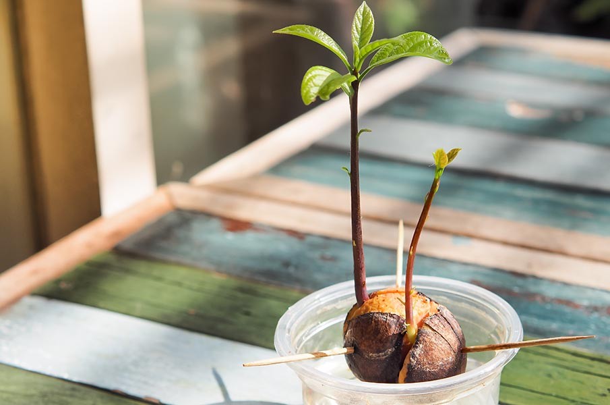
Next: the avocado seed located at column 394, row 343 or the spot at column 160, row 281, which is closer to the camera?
Should be the avocado seed located at column 394, row 343.
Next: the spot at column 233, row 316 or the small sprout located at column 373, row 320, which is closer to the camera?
Should be the small sprout located at column 373, row 320.
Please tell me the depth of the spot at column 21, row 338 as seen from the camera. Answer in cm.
It's roughly 57 cm from the lens.
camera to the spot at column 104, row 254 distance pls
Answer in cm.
That's 65 cm.
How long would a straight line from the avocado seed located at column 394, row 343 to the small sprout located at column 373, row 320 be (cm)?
I'd say 1 cm.
